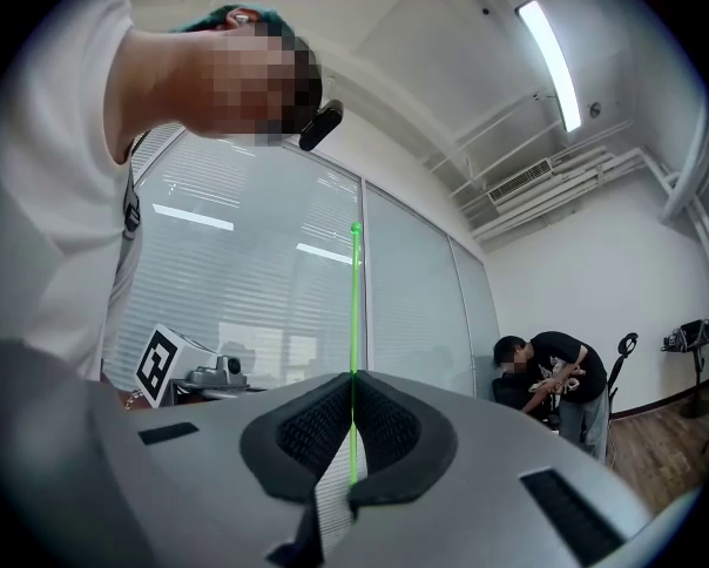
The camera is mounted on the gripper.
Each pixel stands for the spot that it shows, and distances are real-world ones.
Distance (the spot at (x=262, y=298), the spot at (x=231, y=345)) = 7.6 inches
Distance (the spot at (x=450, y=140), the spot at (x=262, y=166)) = 88.0 inches
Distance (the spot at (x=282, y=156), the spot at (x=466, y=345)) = 73.8 inches
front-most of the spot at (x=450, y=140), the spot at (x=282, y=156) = the spot at (x=282, y=156)
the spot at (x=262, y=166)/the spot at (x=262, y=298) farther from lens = the spot at (x=262, y=166)
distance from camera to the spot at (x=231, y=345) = 19.8 inches
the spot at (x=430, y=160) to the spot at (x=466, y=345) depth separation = 30.4 inches
